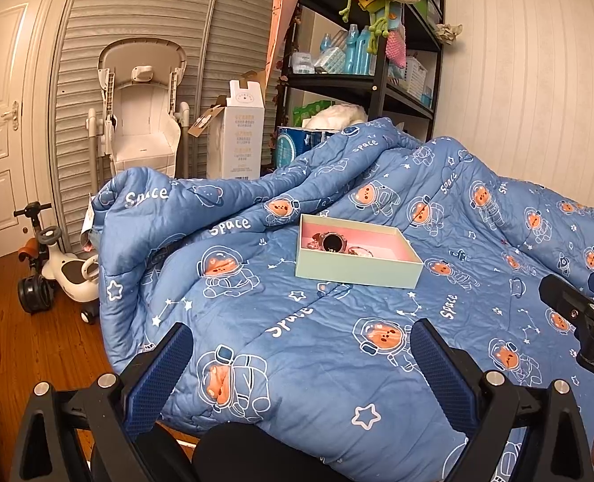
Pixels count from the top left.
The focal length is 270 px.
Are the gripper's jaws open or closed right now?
They're open.
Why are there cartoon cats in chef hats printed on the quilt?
They're cartoon bears in space suits.
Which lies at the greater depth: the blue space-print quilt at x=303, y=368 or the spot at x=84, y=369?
the spot at x=84, y=369
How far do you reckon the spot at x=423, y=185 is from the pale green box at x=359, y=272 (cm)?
33.3cm
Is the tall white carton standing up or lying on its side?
The tall white carton is standing upright.
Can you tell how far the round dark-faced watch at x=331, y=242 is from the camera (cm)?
48.5cm
